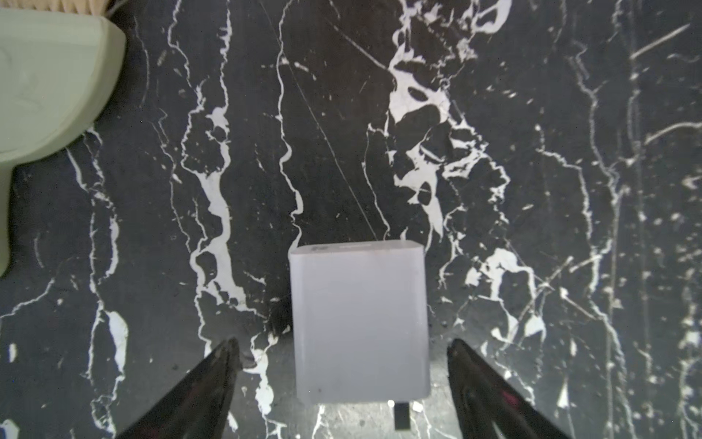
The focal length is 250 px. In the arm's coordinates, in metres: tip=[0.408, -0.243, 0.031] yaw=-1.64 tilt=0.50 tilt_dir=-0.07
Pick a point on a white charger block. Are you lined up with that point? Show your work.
White charger block: pixel (359, 322)
Spot straight below the gripper: (343, 353)
Offset right in the image: about 0.005 m
Offset up in the image: about 0.014 m
Image right, in the arm's axes = (cos(yaw), sin(yaw)) = (cos(-1.64), sin(-1.64)) = (-0.069, -0.998)
Image up, in the arm's axes = (-sin(yaw), cos(yaw)) = (0.998, -0.069)
Move = offset right * image right + offset up * image up = 0.005 * (-0.069, -0.998) + 0.014 * (0.998, -0.069) = (0.014, -0.006) m
New position = tip + move = (0.408, -0.243) + (0.014, -0.006) = (0.422, -0.249) m
Distance to move = sqrt(0.014^2 + (-0.006)^2) = 0.015 m
Lined up (within 0.02 m)? 0.015 < 0.02, so yes
